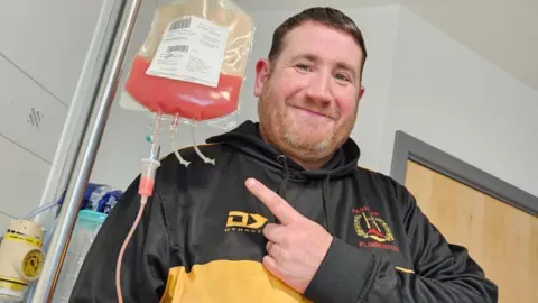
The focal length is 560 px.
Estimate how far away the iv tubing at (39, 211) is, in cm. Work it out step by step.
Edges: (24, 218), (58, 201)
Physical span ≈ 6.8 cm
Apparent span = √((58 - 24)² + (218 - 201)²) = 38 px
Depth = focal length × physical span / apparent span = 560 × 6.8 / 38 = 100.2 cm
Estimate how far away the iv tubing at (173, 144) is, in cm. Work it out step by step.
Edges: (174, 115), (186, 166)
Physical span ≈ 8.2 cm
Apparent span = √((186 - 174)² + (166 - 115)²) = 52 px
Depth = focal length × physical span / apparent span = 560 × 8.2 / 52 = 88.3 cm
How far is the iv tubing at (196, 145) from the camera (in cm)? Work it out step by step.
Edges: (193, 120), (213, 164)
Physical span ≈ 8.1 cm
Apparent span = √((213 - 193)² + (164 - 120)²) = 48 px
Depth = focal length × physical span / apparent span = 560 × 8.1 / 48 = 94.5 cm
